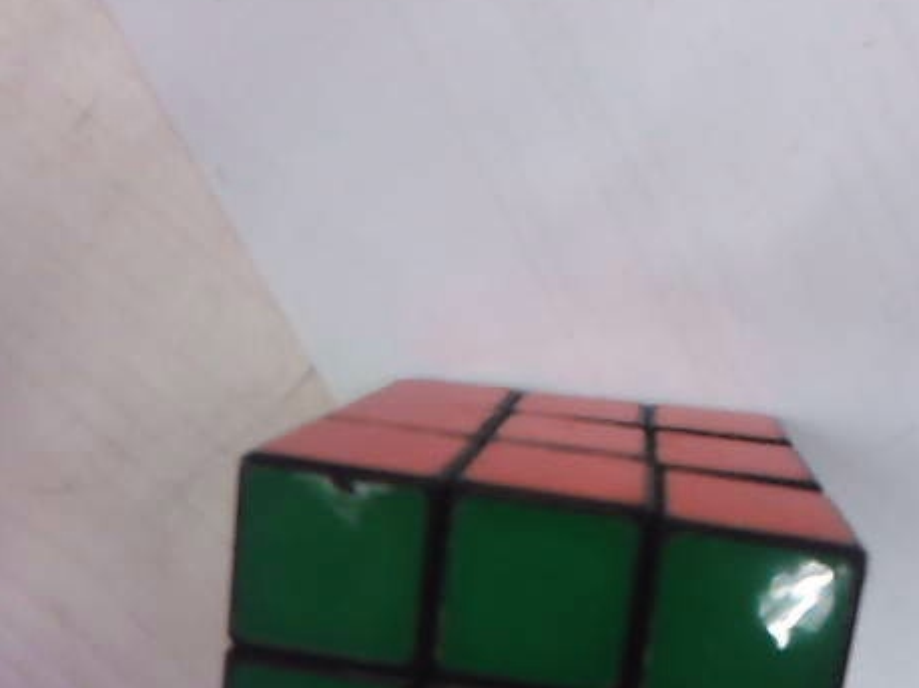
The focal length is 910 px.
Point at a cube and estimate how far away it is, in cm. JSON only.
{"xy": [540, 624], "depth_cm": 8.7}
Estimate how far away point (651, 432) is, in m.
0.122
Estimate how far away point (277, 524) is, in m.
0.089
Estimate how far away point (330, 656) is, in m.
0.090
